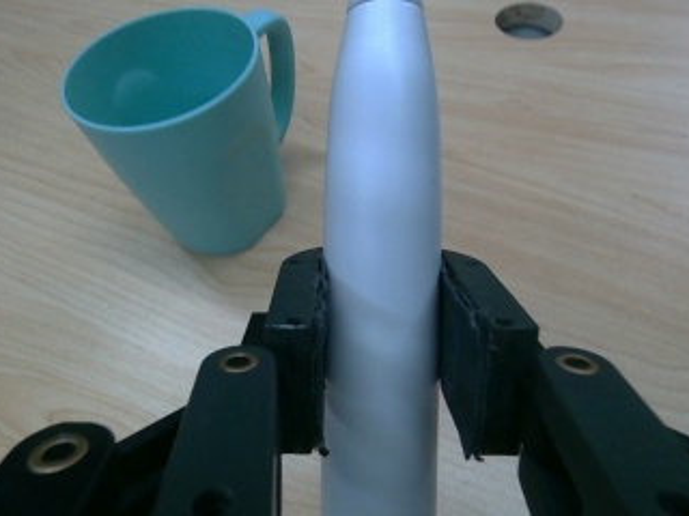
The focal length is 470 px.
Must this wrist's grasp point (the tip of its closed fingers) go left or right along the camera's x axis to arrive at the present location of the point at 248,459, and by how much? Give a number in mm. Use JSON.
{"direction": "left", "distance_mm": 18}

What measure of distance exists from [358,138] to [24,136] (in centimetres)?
35.2

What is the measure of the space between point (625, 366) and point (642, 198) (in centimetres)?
10.3

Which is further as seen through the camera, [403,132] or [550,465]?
[403,132]

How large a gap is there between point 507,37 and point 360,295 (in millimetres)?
335

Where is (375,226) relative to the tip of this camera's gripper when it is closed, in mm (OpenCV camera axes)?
(-2, -12, -24)

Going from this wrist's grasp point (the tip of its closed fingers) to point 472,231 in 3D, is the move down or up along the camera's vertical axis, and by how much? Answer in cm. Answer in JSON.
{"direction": "up", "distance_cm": 2.1}

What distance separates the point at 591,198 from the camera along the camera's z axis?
0.26 meters

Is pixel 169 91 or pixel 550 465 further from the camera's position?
pixel 169 91

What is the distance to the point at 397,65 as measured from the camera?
0.09 metres

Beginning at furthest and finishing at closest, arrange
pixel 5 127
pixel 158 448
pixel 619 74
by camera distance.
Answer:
1. pixel 5 127
2. pixel 619 74
3. pixel 158 448

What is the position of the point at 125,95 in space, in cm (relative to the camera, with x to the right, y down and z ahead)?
(-11.0, -8.2, 23.3)

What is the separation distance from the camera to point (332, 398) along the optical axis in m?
0.09

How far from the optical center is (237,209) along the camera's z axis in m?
0.24

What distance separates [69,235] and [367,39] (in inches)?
10.18

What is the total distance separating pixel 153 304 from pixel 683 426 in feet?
0.83

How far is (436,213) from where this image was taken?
9.2 cm

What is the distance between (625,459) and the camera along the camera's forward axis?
2.04 inches

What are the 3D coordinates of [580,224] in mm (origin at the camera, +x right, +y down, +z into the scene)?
(127, -18, 252)

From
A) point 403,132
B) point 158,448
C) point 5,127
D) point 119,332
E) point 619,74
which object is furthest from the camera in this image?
point 5,127

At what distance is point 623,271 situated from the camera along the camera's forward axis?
0.23 m

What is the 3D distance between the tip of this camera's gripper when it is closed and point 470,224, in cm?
16.1

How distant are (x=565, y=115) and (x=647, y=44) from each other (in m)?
0.10

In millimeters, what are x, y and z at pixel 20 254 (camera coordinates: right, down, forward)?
(-195, -2, 277)

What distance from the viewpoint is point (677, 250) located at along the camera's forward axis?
238 millimetres

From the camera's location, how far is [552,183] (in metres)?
0.27
